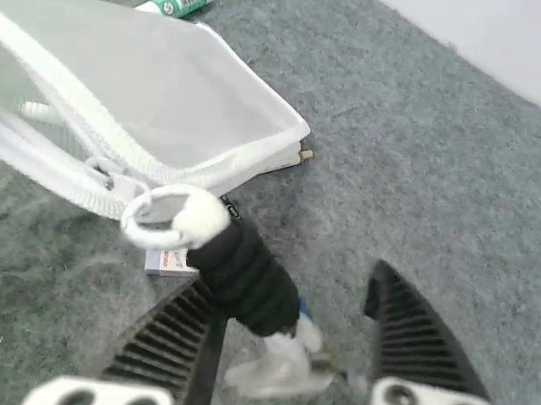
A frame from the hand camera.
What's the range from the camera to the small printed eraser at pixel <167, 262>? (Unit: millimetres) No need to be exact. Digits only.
237

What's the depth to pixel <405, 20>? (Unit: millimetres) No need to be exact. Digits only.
384

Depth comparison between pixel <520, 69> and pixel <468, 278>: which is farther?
pixel <520, 69>

